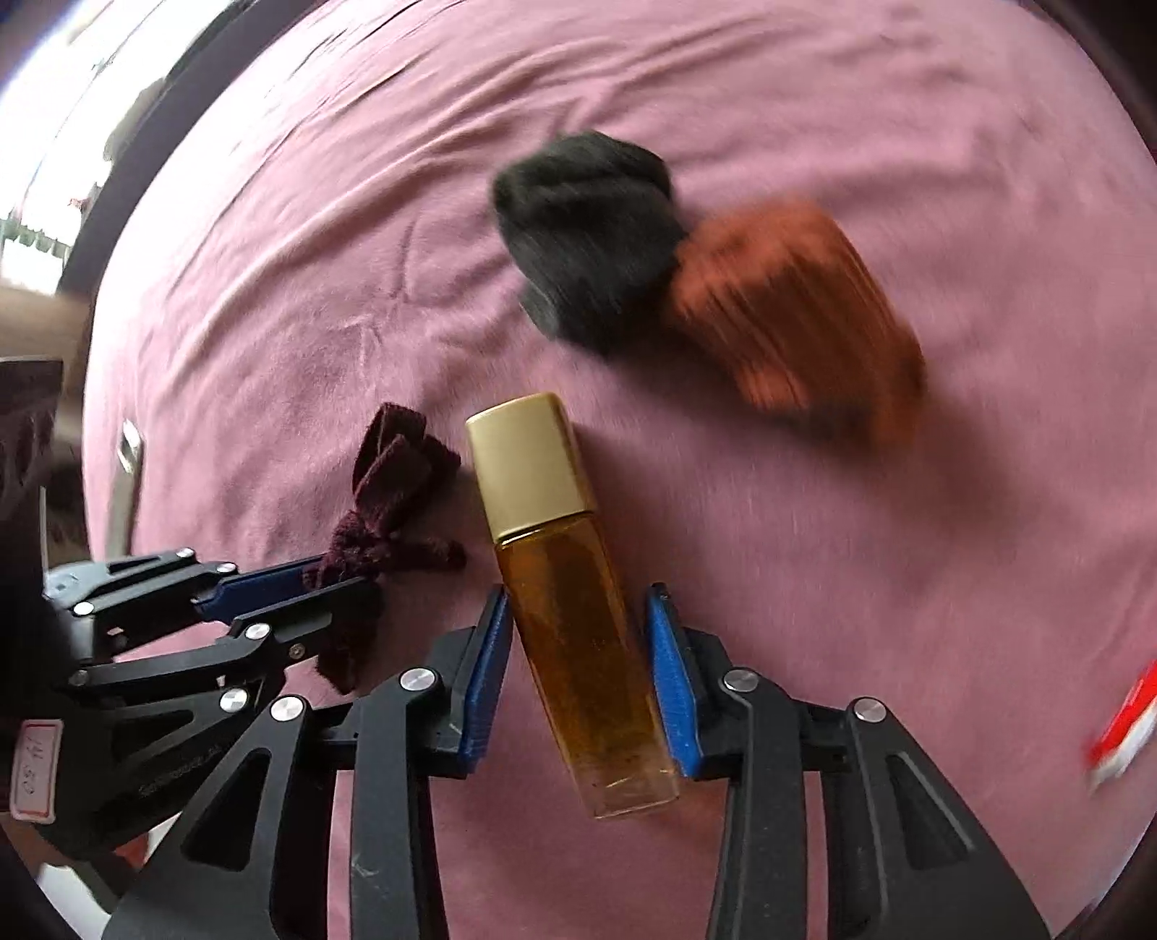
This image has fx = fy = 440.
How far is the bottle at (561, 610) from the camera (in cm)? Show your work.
True size ~ 2.7 cm
Opposite edges: (516, 625), (620, 591)
Size in pixels = sqrt((620 - 516)**2 + (625 - 591)**2) = 109 px
Depth = focal length * true size / size in pixels = 440 * 2.7 / 109 = 10.9 cm
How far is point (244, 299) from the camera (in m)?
0.199
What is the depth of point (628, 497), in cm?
13.0
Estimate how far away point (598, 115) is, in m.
0.146
